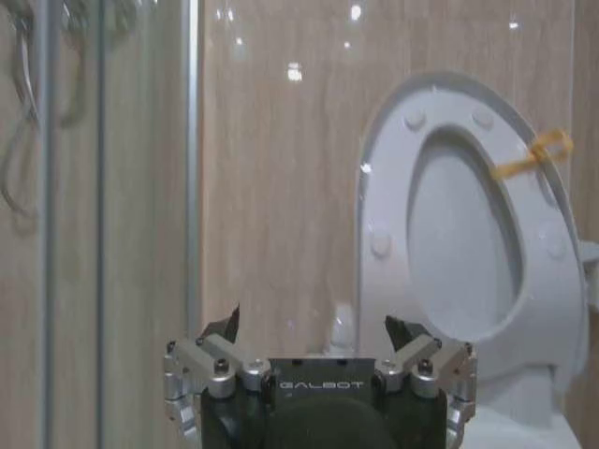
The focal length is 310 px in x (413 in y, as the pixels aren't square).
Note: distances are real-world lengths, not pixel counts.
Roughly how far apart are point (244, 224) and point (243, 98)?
25.9 centimetres

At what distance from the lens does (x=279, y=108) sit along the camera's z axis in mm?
828

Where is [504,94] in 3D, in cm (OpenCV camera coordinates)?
(53.8, -26.0, 78.5)

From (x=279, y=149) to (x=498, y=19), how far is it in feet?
2.12

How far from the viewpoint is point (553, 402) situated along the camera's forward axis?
0.44 metres

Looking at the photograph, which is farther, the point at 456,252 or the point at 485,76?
the point at 485,76

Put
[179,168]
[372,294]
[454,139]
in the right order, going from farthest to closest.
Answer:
[179,168] > [454,139] > [372,294]

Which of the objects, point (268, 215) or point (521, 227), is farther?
point (268, 215)

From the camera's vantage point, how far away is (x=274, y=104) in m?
0.83

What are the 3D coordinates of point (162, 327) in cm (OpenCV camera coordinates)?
(-31.1, 17.2, 69.3)

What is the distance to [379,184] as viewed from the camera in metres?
0.54

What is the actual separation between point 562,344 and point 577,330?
32mm

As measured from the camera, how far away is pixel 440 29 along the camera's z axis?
820 millimetres

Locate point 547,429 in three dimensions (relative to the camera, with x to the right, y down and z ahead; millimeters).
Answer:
(337, 205, 405)

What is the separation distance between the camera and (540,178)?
1.724 feet

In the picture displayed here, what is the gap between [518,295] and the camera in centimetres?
52.2

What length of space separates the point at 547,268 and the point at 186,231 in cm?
73.6

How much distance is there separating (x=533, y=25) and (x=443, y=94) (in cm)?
44.5

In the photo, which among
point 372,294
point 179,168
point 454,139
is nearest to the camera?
point 372,294

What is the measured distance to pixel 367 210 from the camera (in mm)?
529

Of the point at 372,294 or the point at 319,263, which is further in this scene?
the point at 319,263

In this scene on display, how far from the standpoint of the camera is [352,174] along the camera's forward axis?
0.81 meters

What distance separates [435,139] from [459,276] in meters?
0.20
